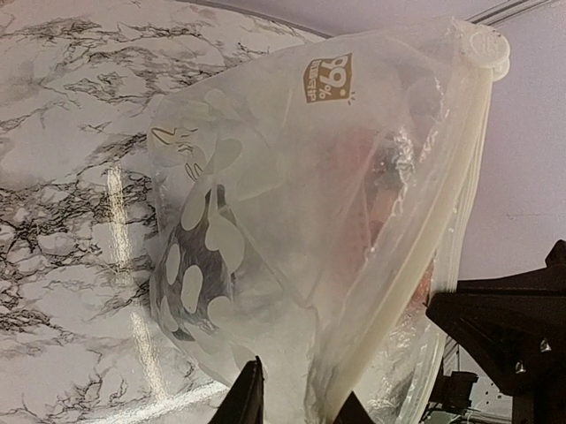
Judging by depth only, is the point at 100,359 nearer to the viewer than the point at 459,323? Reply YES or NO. NO.
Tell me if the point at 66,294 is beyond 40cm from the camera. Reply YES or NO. NO.
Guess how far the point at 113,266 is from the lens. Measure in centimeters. 26.1
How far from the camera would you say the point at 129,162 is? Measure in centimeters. 28.5
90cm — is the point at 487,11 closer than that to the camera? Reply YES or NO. YES.
